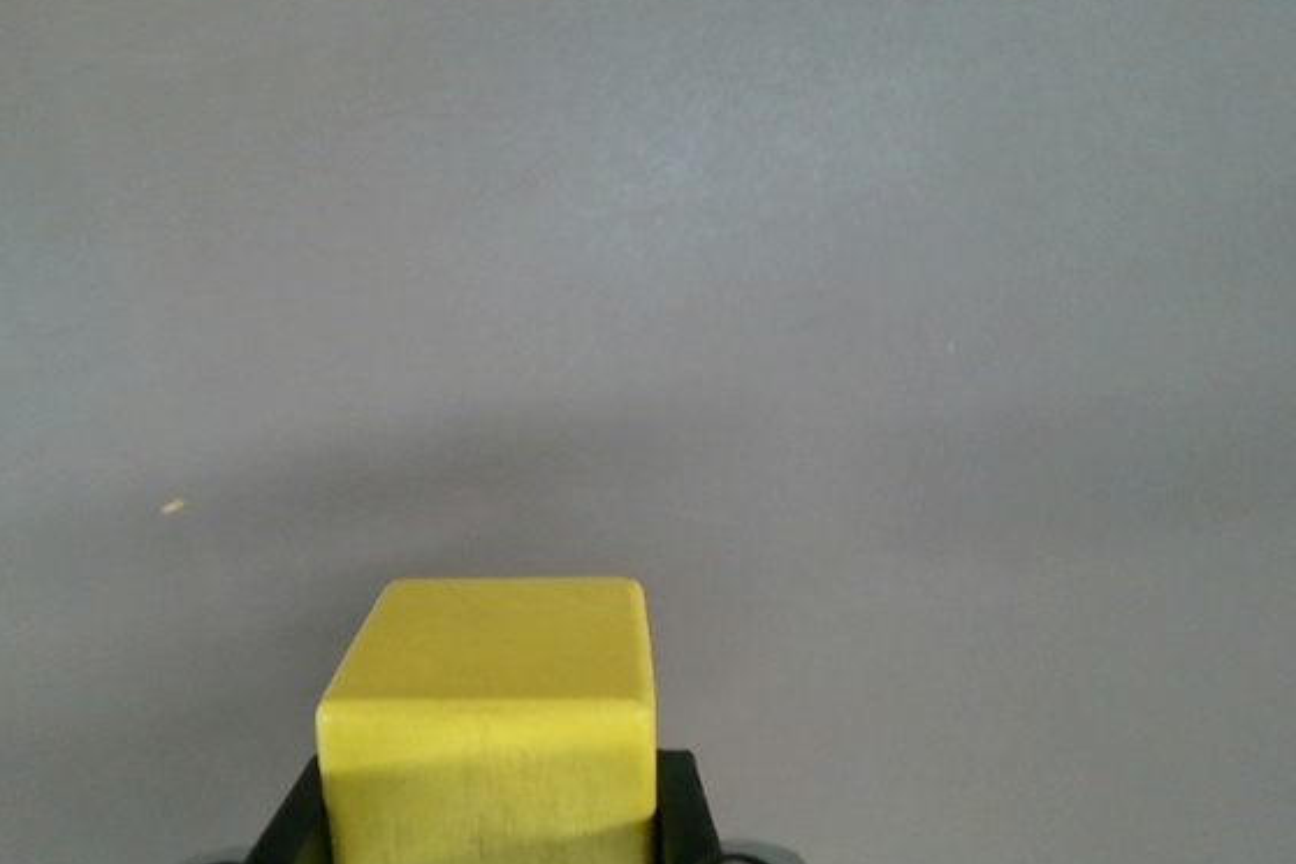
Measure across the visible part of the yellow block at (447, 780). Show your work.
Physical span ≈ 4.8 cm
Edges: (325, 780), (654, 780)
Span in the image = 654 − 325 = 329 px
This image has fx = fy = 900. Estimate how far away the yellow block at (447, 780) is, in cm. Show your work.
Depth = focal length × physical span ÷ span in the image = 900 × 4.8 ÷ 329 = 13.1 cm
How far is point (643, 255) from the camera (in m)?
0.328
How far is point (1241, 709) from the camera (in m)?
0.352
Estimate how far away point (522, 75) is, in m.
0.318
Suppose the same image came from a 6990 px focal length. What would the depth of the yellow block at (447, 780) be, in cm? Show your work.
Depth = focal length × physical span ÷ span in the image = 6990 × 4.8 ÷ 329 = 102.0 cm
